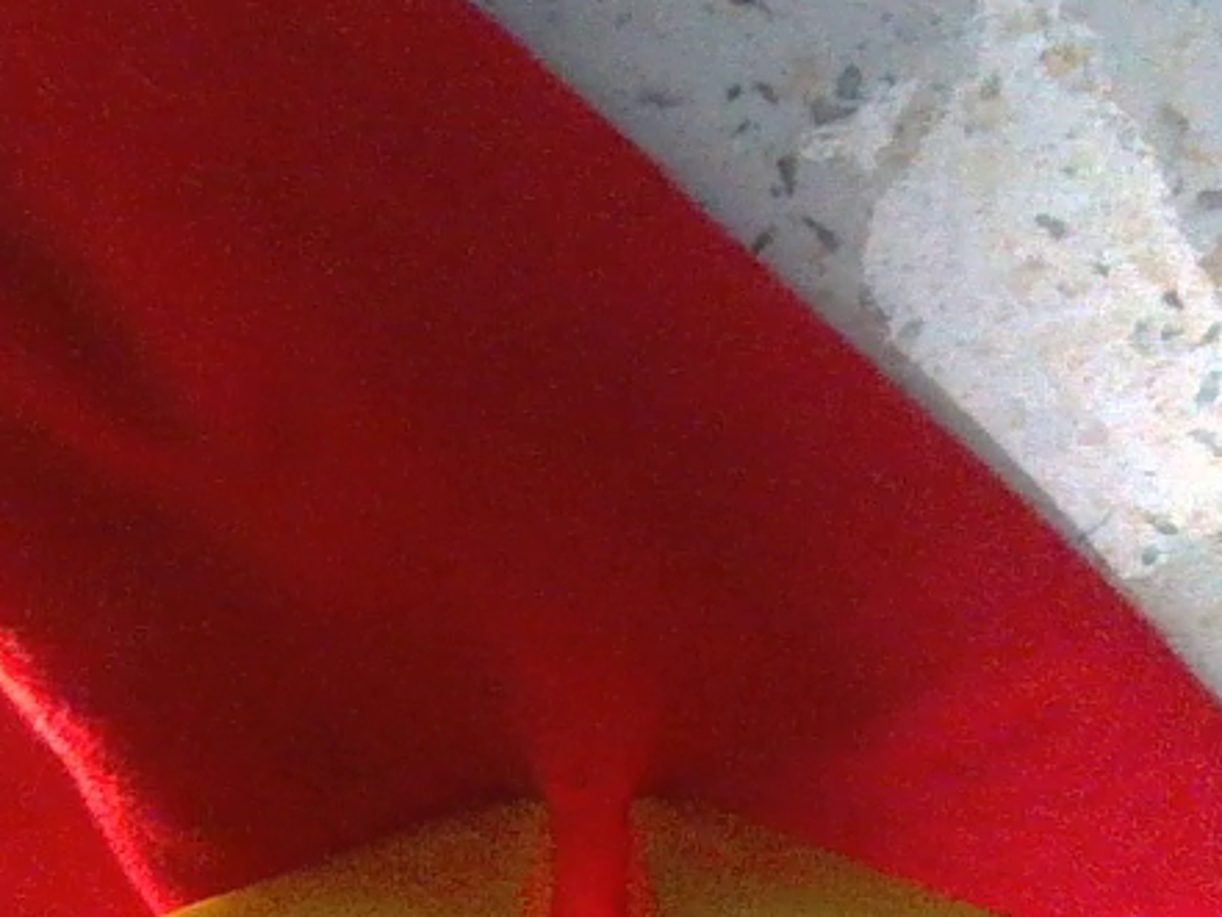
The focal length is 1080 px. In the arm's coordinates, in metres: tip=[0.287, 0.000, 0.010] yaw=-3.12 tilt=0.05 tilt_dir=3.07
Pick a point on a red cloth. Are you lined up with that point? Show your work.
Red cloth: pixel (250, 452)
Spot straight below the gripper: (582, 849)
Error right in the image: about -0.022 m
Error up in the image: about 0.039 m
Image right, in the arm's axes = (cos(yaw), sin(yaw)) = (cos(-3.12), sin(-3.12)) = (-1.000, -0.022)
Image up, in the arm's axes = (-sin(yaw), cos(yaw)) = (0.022, -1.000)
Move = error right * image right + error up * image up = -0.022 * (-1.000, -0.022) + 0.039 * (0.022, -1.000) = (0.023, -0.039) m
Goal = tip + move = (0.287, 0.000) + (0.023, -0.039) = (0.310, -0.039) m
Length of the move = sqrt(0.023^2 + (-0.039)^2) = 0.045 m
Lined up (within 0.02 m)? 0.045 >= 0.02, so no
